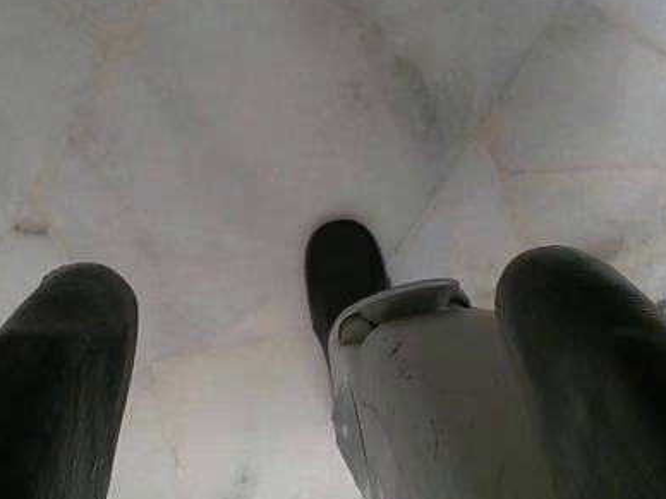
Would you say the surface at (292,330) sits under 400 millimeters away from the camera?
no

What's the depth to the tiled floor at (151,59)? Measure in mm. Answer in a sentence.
I'd estimate 611 millimeters.

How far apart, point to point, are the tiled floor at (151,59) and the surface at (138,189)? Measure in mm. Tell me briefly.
Just about 116 millimeters.

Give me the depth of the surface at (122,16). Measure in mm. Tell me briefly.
609 millimeters.

